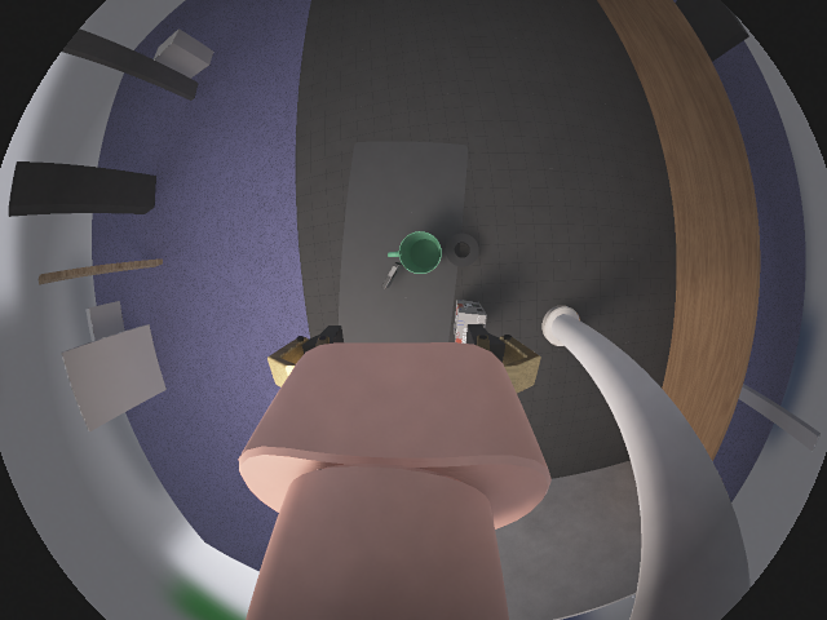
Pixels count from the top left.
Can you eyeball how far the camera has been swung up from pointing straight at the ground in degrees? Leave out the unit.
13

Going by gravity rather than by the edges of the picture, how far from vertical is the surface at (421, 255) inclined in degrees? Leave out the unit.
90

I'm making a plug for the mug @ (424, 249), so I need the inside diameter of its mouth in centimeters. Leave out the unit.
7

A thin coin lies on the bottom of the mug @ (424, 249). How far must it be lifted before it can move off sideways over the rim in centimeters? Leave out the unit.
9

